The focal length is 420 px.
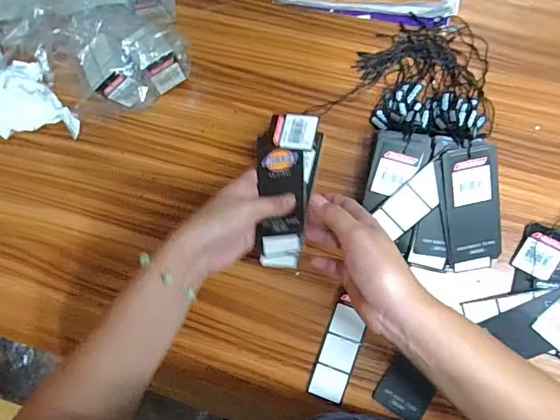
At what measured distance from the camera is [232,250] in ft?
1.20

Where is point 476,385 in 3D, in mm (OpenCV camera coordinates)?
(127, 113, 266)

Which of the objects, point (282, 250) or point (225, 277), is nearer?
point (282, 250)

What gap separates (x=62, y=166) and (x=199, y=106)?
174mm

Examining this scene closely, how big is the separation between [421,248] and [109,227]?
0.35m

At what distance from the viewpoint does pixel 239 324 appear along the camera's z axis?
459 mm

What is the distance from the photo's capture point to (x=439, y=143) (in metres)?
0.39

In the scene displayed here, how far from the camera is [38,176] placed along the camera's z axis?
1.630 feet

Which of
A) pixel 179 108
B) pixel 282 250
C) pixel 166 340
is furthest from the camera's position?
pixel 179 108

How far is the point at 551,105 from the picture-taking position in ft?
1.46

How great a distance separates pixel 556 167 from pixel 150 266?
41.7cm

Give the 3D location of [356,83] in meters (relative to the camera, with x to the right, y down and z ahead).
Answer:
(0.086, -0.142, 0.475)

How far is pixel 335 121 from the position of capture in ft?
1.54

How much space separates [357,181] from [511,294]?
19.3cm

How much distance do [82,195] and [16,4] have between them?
0.22 m

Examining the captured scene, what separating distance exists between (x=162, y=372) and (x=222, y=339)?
73 millimetres

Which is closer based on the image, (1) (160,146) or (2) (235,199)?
(2) (235,199)

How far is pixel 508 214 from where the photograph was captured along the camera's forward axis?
43.9cm

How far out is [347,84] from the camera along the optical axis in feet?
1.56

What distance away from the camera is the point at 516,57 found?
1.486ft

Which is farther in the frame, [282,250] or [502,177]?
[502,177]

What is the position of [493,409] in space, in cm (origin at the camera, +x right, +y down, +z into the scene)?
(13.6, 12.7, 26.2)

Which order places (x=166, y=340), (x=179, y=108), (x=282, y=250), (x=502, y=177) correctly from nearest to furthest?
(x=166, y=340), (x=282, y=250), (x=502, y=177), (x=179, y=108)
